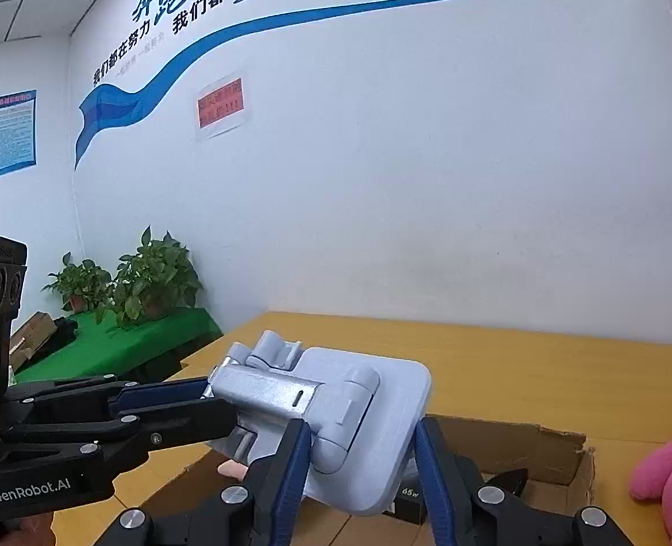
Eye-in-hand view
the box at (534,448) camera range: 339 millimeters
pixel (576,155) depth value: 627 millimeters
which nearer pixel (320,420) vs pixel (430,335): Pixel (320,420)
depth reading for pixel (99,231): 1800 millimeters
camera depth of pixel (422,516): 319 millimeters
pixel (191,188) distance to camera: 1262 millimeters
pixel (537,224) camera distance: 715 millimeters
